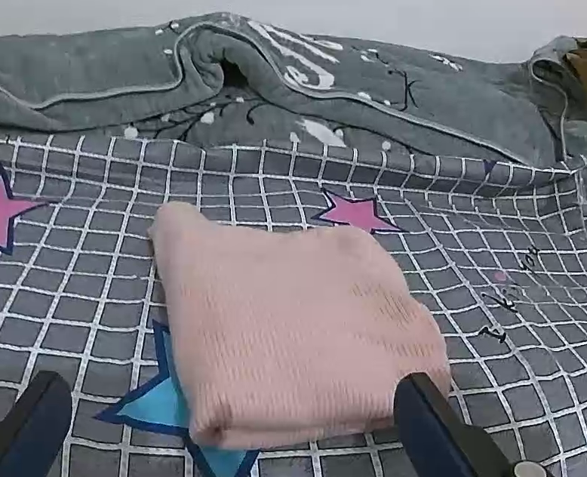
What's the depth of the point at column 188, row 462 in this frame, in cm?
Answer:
27.3
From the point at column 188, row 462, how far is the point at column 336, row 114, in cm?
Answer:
53.9
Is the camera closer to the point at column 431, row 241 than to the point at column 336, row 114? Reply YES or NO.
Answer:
YES
